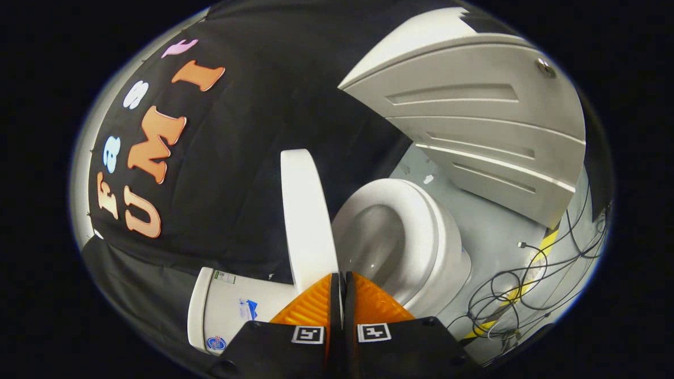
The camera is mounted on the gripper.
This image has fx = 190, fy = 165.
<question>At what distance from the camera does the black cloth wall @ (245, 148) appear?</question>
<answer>It's about 83 centimetres away.</answer>
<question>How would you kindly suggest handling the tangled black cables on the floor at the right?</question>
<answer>Gently untangle them without yanking</answer>
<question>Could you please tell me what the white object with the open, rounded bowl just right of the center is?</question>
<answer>A toilet</answer>
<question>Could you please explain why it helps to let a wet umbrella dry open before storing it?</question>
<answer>Drying it open lets the moisture escape, which helps prevent mildew and rust.</answer>
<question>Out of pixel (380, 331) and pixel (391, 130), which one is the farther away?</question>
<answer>That would be pixel (391, 130).</answer>
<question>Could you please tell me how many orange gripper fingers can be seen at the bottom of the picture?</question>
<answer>There are two orange gripper fingers.</answer>
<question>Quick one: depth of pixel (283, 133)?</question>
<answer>Depth: 87 centimetres.</answer>
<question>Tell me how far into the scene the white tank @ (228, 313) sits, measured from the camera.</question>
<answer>Roughly 31 centimetres.</answer>
